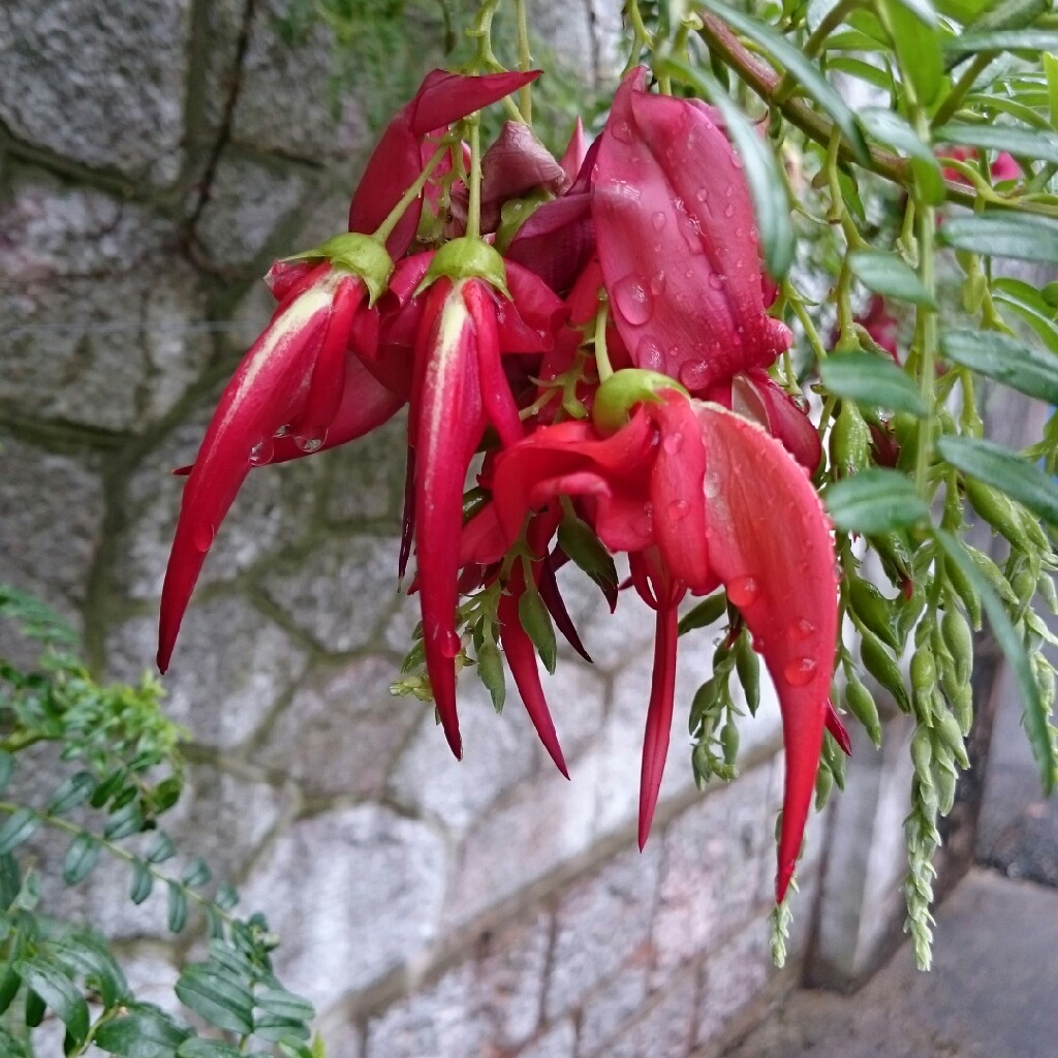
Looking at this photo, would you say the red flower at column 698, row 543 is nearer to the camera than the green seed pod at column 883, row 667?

yep

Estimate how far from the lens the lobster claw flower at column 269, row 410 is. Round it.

24 cm

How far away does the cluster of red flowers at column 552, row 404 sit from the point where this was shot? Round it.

25 cm

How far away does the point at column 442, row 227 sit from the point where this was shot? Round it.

27 cm

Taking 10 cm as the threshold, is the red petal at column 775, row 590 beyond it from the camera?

yep

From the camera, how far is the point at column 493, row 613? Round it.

26 cm

